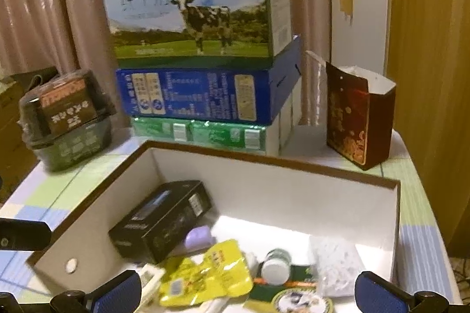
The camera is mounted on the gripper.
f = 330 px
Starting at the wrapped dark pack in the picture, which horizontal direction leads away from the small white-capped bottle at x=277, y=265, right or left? left
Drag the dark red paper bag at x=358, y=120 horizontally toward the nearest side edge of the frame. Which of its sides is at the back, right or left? left
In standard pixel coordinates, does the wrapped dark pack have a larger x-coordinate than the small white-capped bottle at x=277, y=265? no
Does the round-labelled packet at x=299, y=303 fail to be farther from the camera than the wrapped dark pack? yes
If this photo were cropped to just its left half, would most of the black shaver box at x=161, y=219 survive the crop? yes
